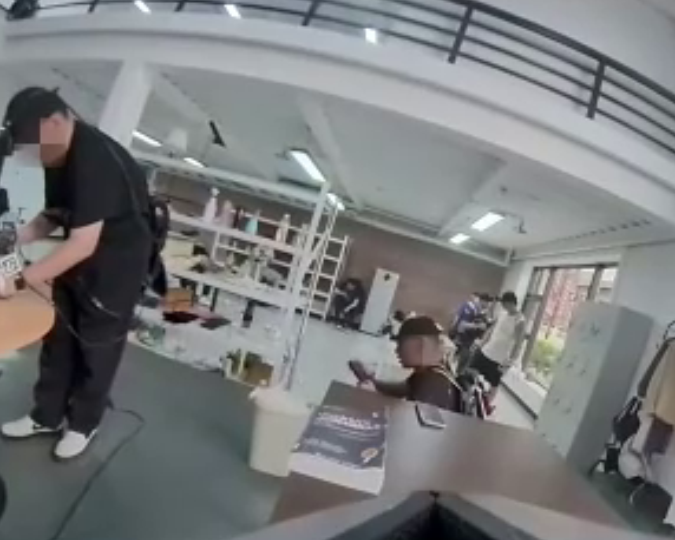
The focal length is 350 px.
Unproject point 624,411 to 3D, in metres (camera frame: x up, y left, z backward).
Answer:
(-1.199, -2.406, -2.249)

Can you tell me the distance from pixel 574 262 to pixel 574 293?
1.583 ft

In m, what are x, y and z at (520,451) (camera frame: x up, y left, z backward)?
(-0.562, -0.544, -0.906)

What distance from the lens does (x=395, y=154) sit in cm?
425.8

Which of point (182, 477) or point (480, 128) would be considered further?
point (480, 128)

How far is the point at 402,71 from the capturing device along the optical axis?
8.162 feet

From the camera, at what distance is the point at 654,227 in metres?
2.779

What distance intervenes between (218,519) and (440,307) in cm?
469.2

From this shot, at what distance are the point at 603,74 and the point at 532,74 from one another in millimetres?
693

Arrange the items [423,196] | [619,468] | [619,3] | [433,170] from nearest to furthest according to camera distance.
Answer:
[619,468], [619,3], [433,170], [423,196]

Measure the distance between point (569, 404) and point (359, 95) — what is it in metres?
3.521

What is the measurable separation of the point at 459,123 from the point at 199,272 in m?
2.409

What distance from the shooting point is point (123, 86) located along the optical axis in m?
3.004

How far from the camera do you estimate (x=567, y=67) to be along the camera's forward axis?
99.79 inches

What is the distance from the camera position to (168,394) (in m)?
2.478

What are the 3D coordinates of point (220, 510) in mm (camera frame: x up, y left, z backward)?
(-1094, 598, -1471)

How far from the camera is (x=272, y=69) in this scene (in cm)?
271.9

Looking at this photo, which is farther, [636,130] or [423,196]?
[423,196]

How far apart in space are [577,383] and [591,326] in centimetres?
63.2

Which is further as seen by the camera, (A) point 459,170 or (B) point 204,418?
(A) point 459,170

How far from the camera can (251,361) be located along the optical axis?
3.203 metres

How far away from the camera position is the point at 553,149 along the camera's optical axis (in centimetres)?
235.4

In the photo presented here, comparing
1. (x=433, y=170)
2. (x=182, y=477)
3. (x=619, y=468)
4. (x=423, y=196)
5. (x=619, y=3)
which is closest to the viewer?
(x=182, y=477)
